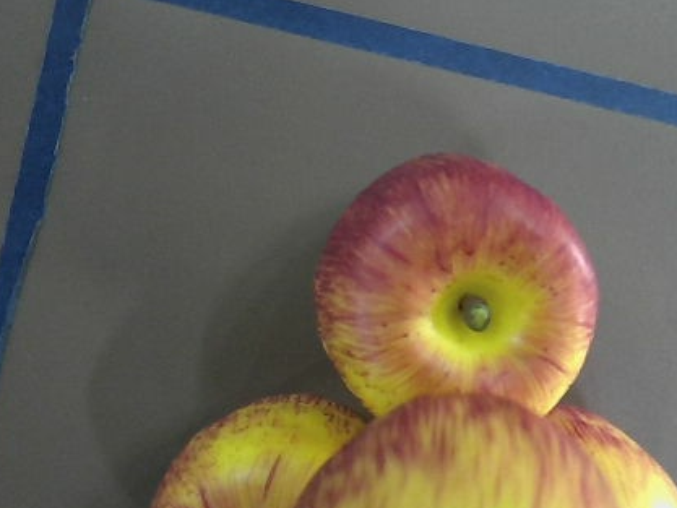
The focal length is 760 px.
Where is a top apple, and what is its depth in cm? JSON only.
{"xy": [457, 286], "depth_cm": 17.2}
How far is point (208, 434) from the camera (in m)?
0.187
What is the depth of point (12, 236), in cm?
21.3
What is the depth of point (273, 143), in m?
0.221
